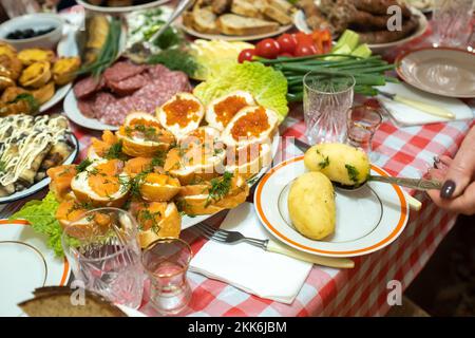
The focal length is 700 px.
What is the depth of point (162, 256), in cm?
80.5
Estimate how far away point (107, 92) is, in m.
1.150
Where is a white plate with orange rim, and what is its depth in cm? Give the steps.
Position in the image: (353, 213)
Endpoints: (254, 202), (405, 224)
Size in the image = sqrt((405 - 254)^2 + (224 - 202)^2) = 153 px
Actual size ≈ 19.0 cm
Distance from the camera = focal length * actual size / size in the image = 700 * 19.0 / 153 = 86.9 cm
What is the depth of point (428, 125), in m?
1.048
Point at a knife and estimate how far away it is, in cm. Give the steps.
Position in the image: (409, 196)
Endpoints: (295, 141), (421, 207)
Size in the image = sqrt((421 - 295)^2 + (207 - 141)^2) = 142 px
Actual size ≈ 18.0 cm
Distance from the camera = focal length * actual size / size in the image = 700 * 18.0 / 142 = 88.7 cm
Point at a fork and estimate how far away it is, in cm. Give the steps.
Position in the image: (268, 246)
Endpoints: (192, 227), (353, 265)
Size in the image = sqrt((353 - 192)^2 + (265 - 227)^2) = 165 px
Actual size ≈ 20.3 cm
Distance from the camera = focal length * actual size / size in the image = 700 * 20.3 / 165 = 86.1 cm
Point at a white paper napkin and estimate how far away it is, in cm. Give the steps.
Position in the image: (251, 261)
Endpoints: (208, 241), (300, 288)
Size in the image = sqrt((300 - 208)^2 + (288 - 241)^2) = 103 px
Actual size ≈ 12.2 cm
Distance from the camera = focal length * actual size / size in the image = 700 * 12.2 / 103 = 82.9 cm
